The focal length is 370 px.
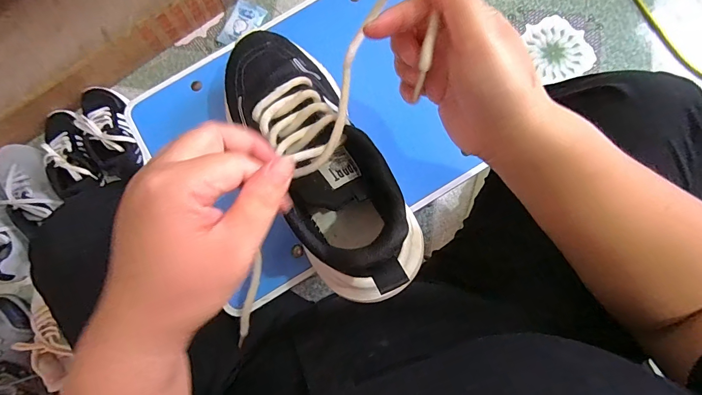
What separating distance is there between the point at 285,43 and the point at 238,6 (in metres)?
0.671

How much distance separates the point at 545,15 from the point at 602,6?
13.2 centimetres

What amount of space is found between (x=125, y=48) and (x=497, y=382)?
923 mm

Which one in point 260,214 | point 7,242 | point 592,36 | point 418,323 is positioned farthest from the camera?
point 592,36

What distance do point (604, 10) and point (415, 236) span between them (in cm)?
88.8

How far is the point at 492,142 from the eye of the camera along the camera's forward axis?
0.223 m

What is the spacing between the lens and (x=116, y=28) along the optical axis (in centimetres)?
76.0

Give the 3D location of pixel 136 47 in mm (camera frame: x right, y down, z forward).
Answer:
(-473, -331, 806)

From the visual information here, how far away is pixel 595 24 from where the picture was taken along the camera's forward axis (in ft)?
2.715

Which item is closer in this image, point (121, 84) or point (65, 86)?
point (65, 86)

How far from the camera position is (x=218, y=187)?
174 mm

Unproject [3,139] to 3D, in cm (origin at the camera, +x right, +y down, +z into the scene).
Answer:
(-76.1, -12.6, 80.1)

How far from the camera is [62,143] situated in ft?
2.463

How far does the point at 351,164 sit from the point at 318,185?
0.116 feet

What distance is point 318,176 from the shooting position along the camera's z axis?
0.266 metres

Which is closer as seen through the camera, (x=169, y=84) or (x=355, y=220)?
(x=355, y=220)

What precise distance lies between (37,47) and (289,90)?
79.0cm

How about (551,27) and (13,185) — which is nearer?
(13,185)

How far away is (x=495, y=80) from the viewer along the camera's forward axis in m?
0.196

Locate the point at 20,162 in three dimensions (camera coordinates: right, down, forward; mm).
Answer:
(-707, -76, 781)

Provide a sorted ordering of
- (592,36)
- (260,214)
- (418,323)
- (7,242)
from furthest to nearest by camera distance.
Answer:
1. (592,36)
2. (7,242)
3. (418,323)
4. (260,214)

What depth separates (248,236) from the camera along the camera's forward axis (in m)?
0.172

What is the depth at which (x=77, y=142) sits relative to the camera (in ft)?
2.507
